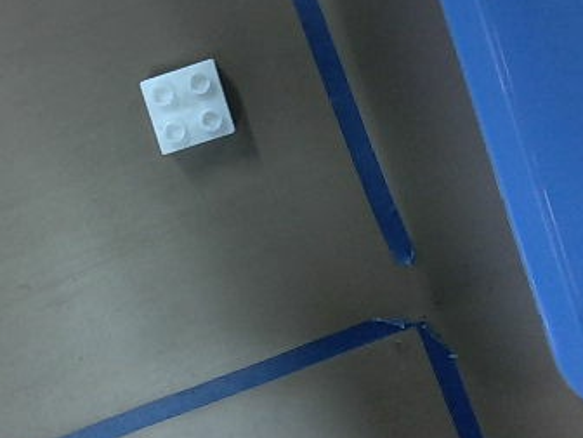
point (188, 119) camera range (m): 0.338
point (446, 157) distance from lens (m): 0.354
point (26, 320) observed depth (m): 0.358
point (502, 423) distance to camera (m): 0.377
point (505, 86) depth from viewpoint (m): 0.348
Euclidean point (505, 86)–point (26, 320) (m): 0.235
